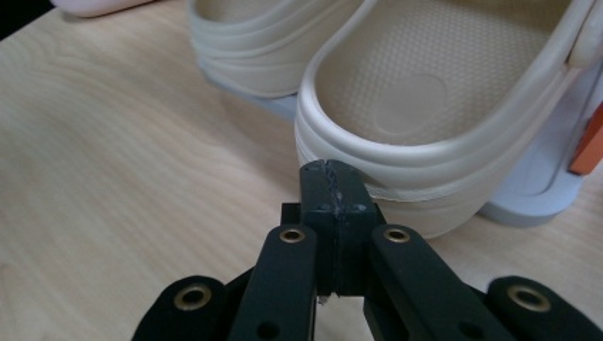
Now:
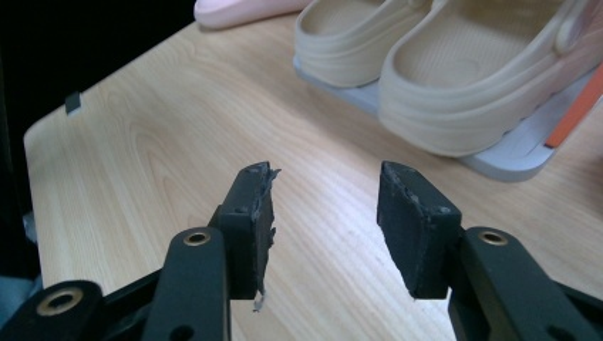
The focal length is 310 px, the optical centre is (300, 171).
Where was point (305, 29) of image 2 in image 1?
[201, 12]
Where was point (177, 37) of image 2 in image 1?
[28, 29]
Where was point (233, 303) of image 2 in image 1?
out of view
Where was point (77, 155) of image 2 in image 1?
out of view
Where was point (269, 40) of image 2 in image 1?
[163, 30]
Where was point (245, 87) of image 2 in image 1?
[131, 101]
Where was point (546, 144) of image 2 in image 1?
[571, 169]
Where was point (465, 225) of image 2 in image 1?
hidden
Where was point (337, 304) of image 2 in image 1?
out of view
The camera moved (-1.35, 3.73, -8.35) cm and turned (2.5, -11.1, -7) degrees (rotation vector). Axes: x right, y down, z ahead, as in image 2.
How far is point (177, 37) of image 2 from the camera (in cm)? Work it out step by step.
In image 1: (28, 29)
Lens distortion: small
Corrected for the turn = (28, 29) rotated by (-2.5, 11.1, 7) degrees = (138, 38)
Disparity in x = 138 - 177 = -39 px
Pixels from centre = 138 - 300 = -162 px
Depth = (focal length * move right - pixels from centre * move ahead) / disparity = (310 * (-1.35) - (-162) * (-8.35)) / (-39) = (-418.5 - 1352.7) / (-39) = -1771.2 / (-39) = 45.4 cm
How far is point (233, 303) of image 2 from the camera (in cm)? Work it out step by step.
In image 1: out of view, so can't triangulate
Estimated depth ~ 20.0 cm
